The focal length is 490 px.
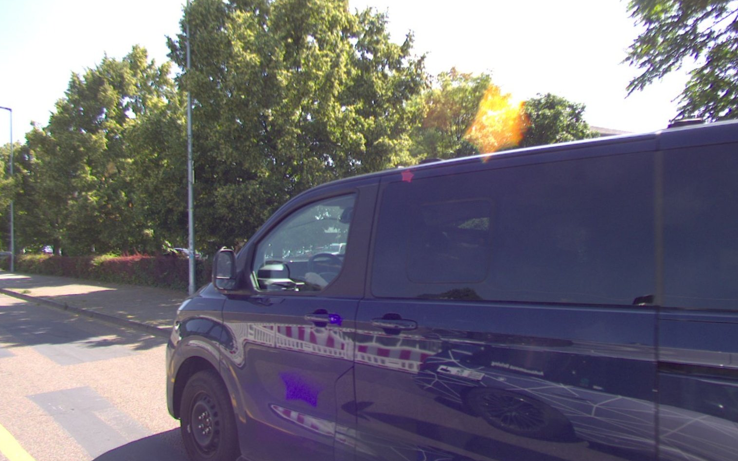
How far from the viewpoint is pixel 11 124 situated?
3116cm

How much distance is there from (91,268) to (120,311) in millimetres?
9938

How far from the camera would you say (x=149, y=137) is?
1548 cm

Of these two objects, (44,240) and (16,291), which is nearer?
(16,291)

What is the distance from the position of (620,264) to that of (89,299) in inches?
608

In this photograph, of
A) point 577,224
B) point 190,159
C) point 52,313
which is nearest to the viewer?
point 577,224

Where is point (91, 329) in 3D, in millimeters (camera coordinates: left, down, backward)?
(5543, 1924, -9628)

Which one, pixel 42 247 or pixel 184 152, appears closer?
pixel 184 152

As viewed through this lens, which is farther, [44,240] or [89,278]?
[44,240]

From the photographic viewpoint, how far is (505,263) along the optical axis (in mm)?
1829

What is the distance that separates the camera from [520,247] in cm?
184

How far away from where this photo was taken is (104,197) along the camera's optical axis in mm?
21319

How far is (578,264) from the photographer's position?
1740 mm

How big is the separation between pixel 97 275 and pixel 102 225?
9.93 feet

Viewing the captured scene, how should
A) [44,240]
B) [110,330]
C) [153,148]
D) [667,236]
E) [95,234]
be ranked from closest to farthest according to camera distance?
[667,236]
[110,330]
[153,148]
[95,234]
[44,240]

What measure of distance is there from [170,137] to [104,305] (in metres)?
6.07

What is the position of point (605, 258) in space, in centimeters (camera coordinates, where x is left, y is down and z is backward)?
(-82, 10, -168)

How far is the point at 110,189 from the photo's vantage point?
22345 mm

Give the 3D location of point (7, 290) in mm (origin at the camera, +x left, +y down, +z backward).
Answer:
(13842, 2227, -18491)

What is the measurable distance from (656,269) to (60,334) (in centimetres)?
1017

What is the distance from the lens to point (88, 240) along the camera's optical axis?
75.0 feet

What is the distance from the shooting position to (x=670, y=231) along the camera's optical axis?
151cm

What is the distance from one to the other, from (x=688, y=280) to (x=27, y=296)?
61.0 feet
